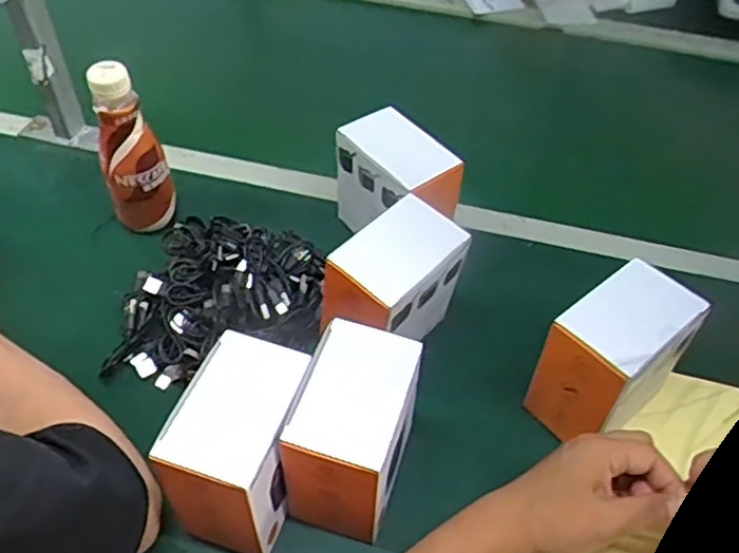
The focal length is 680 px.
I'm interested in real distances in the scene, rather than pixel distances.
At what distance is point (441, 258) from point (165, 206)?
0.29m

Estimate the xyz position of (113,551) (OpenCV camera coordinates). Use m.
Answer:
(-0.163, 0.175, 0.434)

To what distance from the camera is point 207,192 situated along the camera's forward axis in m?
0.71

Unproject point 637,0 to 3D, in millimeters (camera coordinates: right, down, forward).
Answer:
(400, -413, 1019)

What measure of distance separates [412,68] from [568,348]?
30.45 inches

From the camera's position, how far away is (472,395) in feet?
1.80

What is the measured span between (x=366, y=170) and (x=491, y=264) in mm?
149

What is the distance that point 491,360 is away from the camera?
57.2 centimetres

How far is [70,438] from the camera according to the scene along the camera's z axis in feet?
1.40

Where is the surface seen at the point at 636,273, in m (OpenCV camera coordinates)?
(0.197, -0.002, 0.503)

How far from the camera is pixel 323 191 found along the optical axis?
713 millimetres

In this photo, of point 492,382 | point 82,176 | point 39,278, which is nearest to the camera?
point 492,382

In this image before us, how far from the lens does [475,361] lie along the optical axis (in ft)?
1.87

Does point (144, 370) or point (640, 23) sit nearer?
point (144, 370)

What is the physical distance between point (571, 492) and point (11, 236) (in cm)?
55.9

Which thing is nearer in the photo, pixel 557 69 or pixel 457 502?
pixel 457 502

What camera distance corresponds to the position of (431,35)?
105.8 cm

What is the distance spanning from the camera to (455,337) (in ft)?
1.91

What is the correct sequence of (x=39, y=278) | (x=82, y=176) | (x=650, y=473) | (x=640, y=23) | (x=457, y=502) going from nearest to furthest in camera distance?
(x=650, y=473), (x=457, y=502), (x=39, y=278), (x=82, y=176), (x=640, y=23)

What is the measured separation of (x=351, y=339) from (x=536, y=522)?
163 millimetres

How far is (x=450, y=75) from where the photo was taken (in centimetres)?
111.7

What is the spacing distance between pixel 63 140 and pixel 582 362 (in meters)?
0.59

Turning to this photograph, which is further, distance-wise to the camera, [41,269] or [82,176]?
[82,176]
